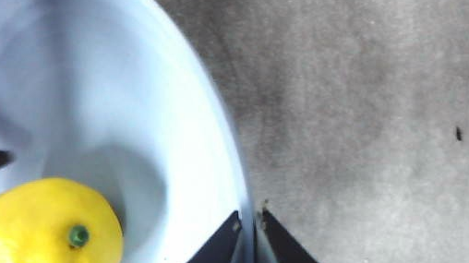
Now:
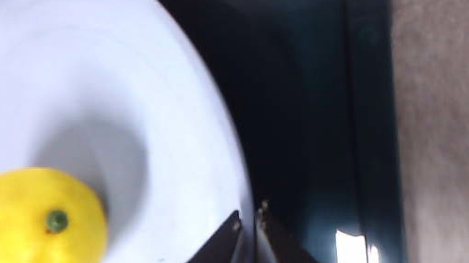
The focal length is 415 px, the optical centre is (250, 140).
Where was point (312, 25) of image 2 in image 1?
out of view
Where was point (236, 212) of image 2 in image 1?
on the gripper
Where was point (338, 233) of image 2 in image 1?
out of view
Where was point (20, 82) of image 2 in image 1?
out of view
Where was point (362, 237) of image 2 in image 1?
out of view
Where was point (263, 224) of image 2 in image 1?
on the gripper
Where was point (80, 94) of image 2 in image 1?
out of view
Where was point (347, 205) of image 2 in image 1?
out of view
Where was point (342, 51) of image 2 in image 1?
out of view
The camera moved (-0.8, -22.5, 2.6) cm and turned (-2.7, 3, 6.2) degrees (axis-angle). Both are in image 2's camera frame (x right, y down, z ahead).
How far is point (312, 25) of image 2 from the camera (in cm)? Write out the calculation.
In image 1: out of view, so can't triangulate
Depth ≈ 13.5 cm
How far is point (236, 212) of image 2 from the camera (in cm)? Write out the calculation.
In image 1: it moves with the camera, so can't triangulate
Depth ≈ 12.9 cm
